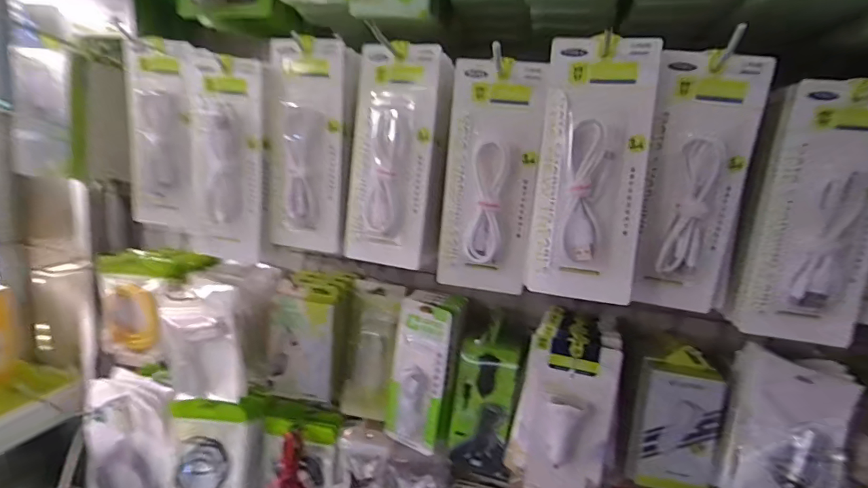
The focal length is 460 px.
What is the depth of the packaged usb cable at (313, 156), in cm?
46.7
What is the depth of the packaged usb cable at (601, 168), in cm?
37.0
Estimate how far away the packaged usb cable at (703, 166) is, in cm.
38.2
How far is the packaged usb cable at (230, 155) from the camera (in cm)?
47.5
